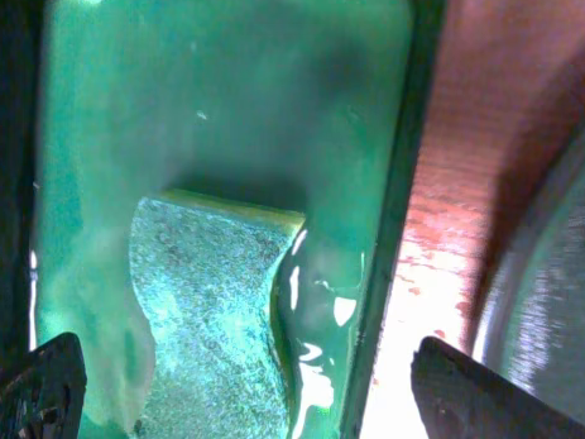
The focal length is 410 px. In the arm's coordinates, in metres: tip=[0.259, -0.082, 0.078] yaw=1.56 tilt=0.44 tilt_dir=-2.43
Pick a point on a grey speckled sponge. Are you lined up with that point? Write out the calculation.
Grey speckled sponge: pixel (210, 243)
Where the gripper would land: (306, 264)
Gap right in the image ≈ -0.035 m
Gap up in the image ≈ 0.012 m
Image right, in the arm's axes = (cos(yaw), sin(yaw)) = (cos(1.56), sin(1.56)) = (0.011, 1.000)
Image up, in the arm's axes = (-sin(yaw), cos(yaw)) = (-1.000, 0.011)
Move = gap right × image right + gap up × image up = -0.035 × (0.011, 1.000) + 0.012 × (-1.000, 0.011) = (-0.012, -0.035) m
Target = tip + move = (0.259, -0.082) + (-0.012, -0.035) = (0.247, -0.117) m
Distance to move = √((-0.012)² + (-0.035)²) = 0.037 m
Lined up (within 0.02 m)? 0.037 ≥ 0.02, so no
